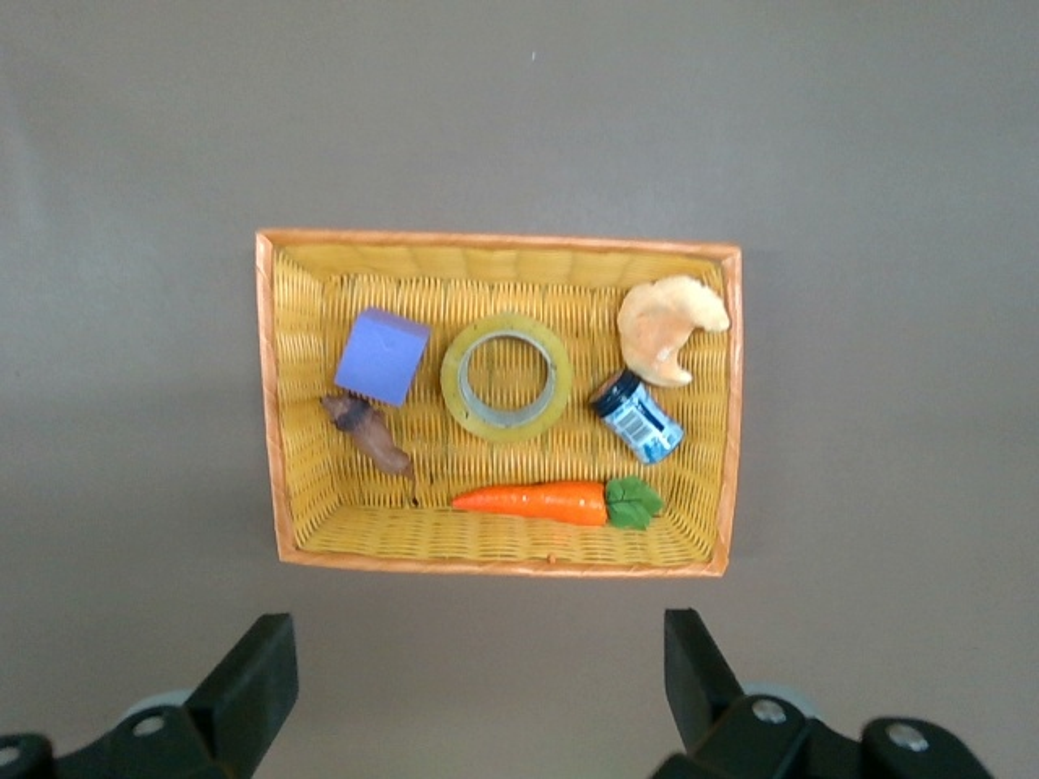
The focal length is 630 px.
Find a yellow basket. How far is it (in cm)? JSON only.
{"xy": [344, 515], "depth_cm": 58.1}
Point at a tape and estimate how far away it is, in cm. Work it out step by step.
Location: (499, 426)
Endpoints: (444, 399), (569, 357)
Size in pixels = sqrt((569 - 444)**2 + (399 - 357)**2) = 132 px
Physical size ~ 11.4 cm
Distance = focal length * physical size / size in pixels = 630 * 11.4 / 132 = 54.4 cm
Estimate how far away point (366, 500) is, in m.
0.593
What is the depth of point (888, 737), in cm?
9.5
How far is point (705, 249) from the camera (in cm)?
50.5
